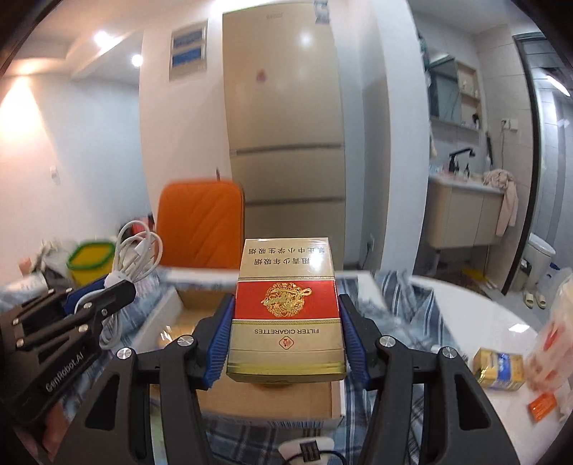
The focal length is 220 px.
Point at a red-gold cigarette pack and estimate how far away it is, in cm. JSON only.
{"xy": [285, 328], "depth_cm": 10.1}
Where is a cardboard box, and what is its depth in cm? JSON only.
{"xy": [311, 404], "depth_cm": 18.4}
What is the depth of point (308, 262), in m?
0.128
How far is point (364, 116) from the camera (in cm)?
123.8
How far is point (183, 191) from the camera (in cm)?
52.6
